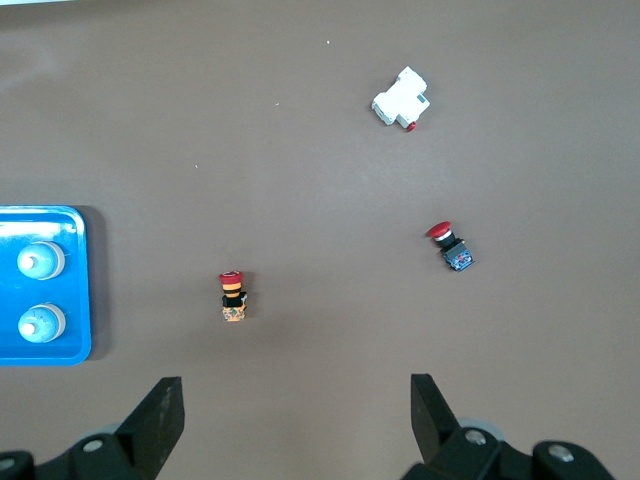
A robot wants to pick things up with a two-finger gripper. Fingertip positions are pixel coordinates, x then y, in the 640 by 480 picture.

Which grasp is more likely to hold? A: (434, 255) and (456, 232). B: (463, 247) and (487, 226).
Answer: A

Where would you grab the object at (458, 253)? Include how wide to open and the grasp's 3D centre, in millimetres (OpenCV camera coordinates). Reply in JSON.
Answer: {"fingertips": [[433, 255], [463, 236]], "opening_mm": 58, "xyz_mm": [207, 7, 631]}

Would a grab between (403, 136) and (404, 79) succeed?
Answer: No

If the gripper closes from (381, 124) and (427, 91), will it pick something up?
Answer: Yes

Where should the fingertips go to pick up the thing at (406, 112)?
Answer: [[376, 91], [422, 122]]

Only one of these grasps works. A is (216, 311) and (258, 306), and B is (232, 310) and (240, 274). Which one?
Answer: A

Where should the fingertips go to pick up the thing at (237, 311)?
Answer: [[219, 296], [253, 292]]

